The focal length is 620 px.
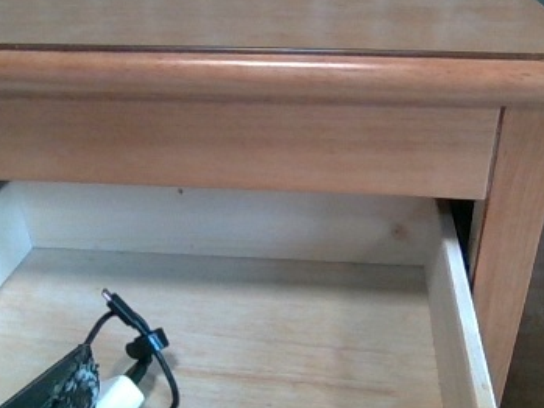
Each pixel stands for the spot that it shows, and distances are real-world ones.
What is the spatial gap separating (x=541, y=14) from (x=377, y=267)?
0.219 m

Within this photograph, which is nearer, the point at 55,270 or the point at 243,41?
the point at 243,41

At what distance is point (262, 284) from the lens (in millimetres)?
485

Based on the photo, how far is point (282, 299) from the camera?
18.49 inches

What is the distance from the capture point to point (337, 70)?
338mm

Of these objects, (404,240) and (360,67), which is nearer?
(360,67)

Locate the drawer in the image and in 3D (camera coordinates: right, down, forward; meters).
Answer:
(304,355), at (0.022, 0.103, 0.419)

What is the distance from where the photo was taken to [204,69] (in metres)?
0.348

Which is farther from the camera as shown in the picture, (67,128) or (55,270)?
(55,270)

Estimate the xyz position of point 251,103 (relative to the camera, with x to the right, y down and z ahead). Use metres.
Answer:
(-0.012, -0.058, 0.364)

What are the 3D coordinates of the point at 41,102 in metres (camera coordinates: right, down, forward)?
(-0.141, -0.062, 0.384)

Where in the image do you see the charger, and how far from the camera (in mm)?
(119, 405), 369 mm

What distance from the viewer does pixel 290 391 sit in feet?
1.287

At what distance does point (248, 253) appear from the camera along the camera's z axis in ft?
1.686

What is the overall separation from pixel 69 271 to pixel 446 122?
1.061ft

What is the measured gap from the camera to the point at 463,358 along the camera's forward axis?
0.326 metres

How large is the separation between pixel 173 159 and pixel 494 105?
7.62 inches

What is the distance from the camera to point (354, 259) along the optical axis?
19.75 inches

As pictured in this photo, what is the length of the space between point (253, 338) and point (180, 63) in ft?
0.646
